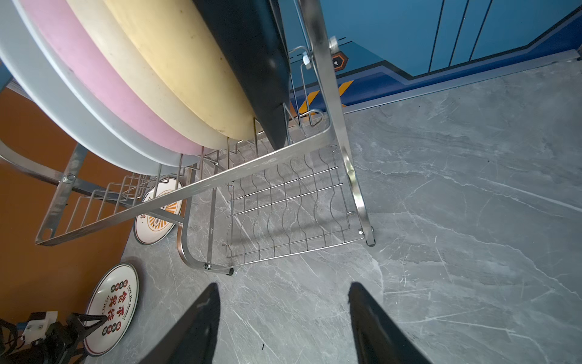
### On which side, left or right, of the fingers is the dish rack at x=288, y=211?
right

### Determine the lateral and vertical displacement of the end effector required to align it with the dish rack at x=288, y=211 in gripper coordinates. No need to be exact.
1 cm to the right; 19 cm down

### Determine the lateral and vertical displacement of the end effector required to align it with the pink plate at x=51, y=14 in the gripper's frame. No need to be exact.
10 cm to the left; 11 cm up

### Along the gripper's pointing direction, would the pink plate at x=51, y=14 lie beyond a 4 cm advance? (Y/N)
Y

